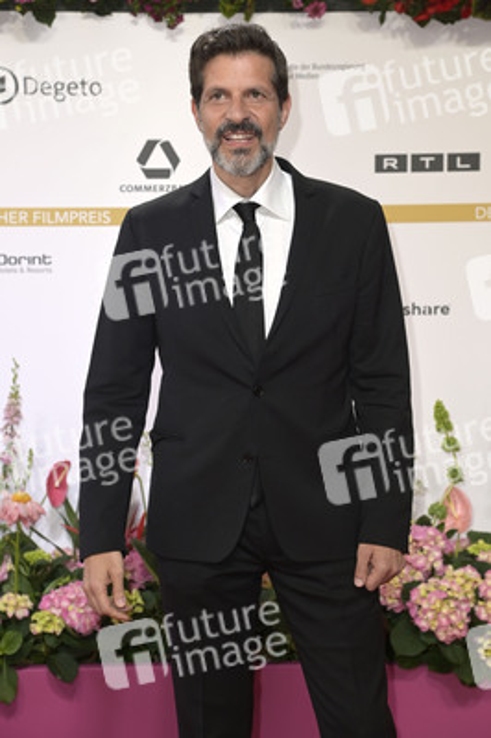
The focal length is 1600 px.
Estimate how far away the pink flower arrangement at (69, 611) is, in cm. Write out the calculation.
Endpoints: (60, 586), (86, 635)
Real size ~ 11.1 cm
Size in the image = sqrt((86 - 60)**2 + (635 - 586)**2) = 55 px
Distance from the camera = focal length * real size / size in the image = 1600 * 11.1 / 55 = 322.9 cm
